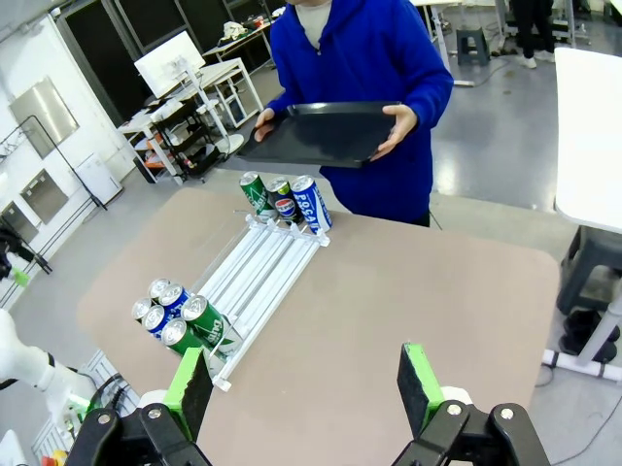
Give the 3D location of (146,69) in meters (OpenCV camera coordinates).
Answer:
(-1.427, -1.493, 2.565)

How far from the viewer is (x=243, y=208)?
3.218 feet

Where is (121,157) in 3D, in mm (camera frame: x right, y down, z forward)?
(-2503, -1118, 4116)

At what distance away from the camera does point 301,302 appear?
2.225 ft

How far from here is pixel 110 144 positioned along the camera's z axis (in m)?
3.925

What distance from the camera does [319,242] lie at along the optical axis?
76.4cm

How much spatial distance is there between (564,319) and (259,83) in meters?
4.623

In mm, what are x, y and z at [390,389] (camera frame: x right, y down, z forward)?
(120, 226, 503)

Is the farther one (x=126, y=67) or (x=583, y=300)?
(x=126, y=67)

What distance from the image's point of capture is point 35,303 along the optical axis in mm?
2946

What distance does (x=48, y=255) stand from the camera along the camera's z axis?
3528mm

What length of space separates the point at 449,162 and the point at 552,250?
0.967 metres

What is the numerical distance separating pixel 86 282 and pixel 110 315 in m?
2.460

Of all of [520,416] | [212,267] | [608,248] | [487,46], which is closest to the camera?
[520,416]

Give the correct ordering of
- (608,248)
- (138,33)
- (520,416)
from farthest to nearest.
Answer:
(138,33) > (608,248) > (520,416)

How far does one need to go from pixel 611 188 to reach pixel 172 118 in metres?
3.196

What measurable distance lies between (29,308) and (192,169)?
241.7 cm

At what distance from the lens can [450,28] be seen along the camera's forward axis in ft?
12.209

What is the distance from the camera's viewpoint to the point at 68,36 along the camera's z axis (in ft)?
9.932

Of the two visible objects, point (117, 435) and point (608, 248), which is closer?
point (117, 435)

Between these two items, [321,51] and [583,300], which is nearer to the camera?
[321,51]

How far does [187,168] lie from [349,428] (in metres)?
3.171

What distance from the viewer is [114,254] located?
9.584 ft
